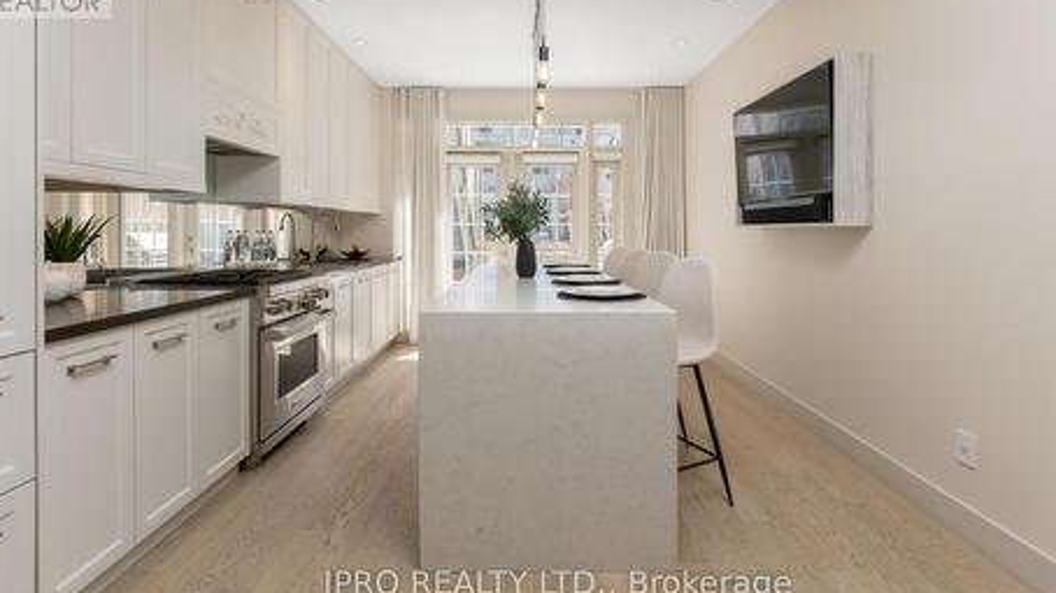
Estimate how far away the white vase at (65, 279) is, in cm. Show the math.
Edge pixels: (43, 281), (86, 281)
True size ≈ 15.1 cm
Size in pixels = 86 − 43 = 43 px
Focal length ≈ 590 px
Distance = focal length × true size ÷ size in pixels = 590 × 15.1 ÷ 43 = 207.2 cm
